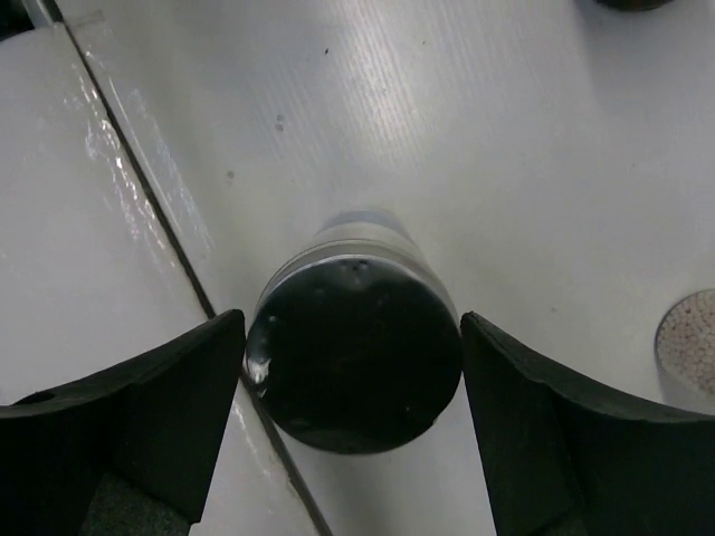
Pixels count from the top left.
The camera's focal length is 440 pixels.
Say the depth of pixel (637, 404).
Options: 1.9 centimetres | 3.8 centimetres | 7.3 centimetres | 14.1 centimetres
7.3 centimetres
Where along the depth axis is pixel (369, 480), counting from the camera?
Options: 49.0 centimetres | 29.0 centimetres
29.0 centimetres
Need the farther of pixel (276, 135) and pixel (550, 414) from the camera.
Options: pixel (276, 135) | pixel (550, 414)
pixel (276, 135)
Let me know the depth of pixel (108, 239).
Options: 36.2 centimetres | 25.4 centimetres | 73.8 centimetres | 51.7 centimetres
25.4 centimetres
